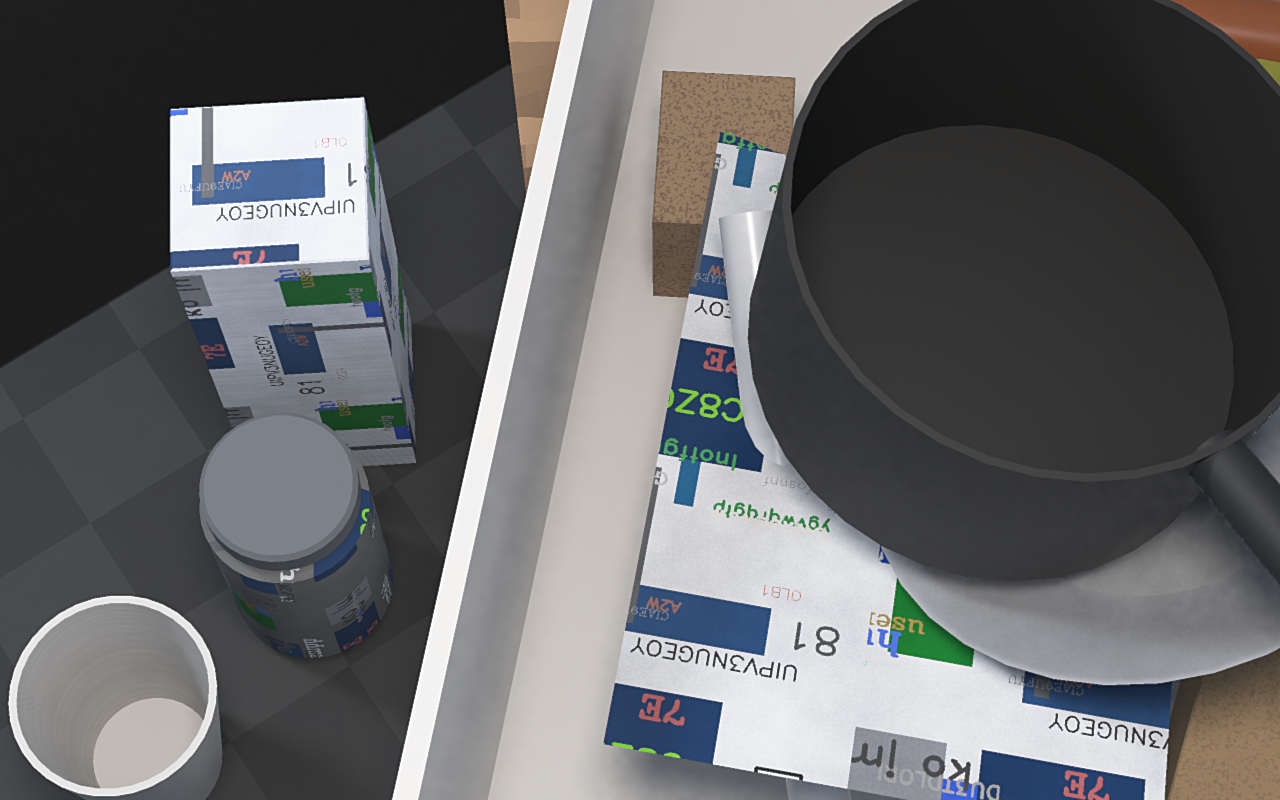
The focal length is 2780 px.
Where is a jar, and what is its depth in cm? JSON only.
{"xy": [296, 534], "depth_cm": 108.0}
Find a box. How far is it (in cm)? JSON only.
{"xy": [294, 269], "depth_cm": 103.4}
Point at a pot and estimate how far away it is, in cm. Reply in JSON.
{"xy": [1028, 283], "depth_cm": 108.8}
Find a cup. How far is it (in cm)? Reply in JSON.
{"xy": [119, 703], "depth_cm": 117.8}
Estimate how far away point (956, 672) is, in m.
1.061
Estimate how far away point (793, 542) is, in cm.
108.7
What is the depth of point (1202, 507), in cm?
106.2
